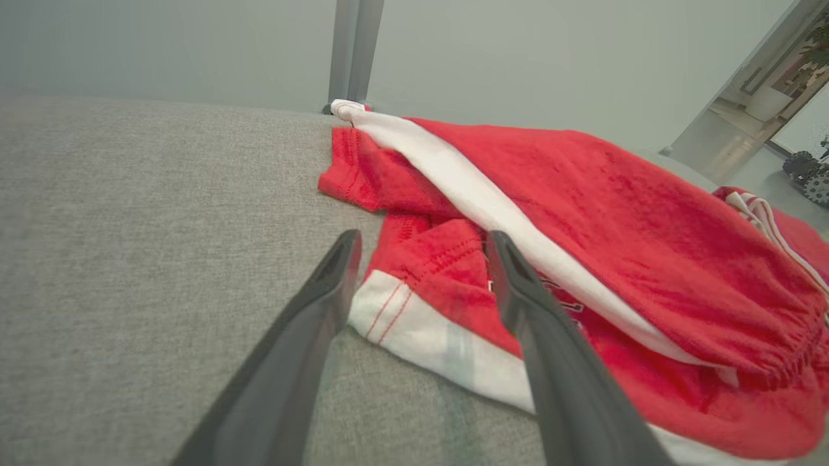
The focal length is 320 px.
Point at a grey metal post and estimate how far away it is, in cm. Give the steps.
Pixel: (353, 51)
Edges: (332, 48), (374, 53)
Span in the image = √((374 − 332)² + (53 − 48)²) = 42 px
Actual span ≈ 6.9 cm
Distance = focal length × actual span ÷ span in the image = 320 × 6.9 ÷ 42 = 52.6 cm
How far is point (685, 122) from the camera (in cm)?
90.1
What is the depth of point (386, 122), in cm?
19.6
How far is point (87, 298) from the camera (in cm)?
10.6
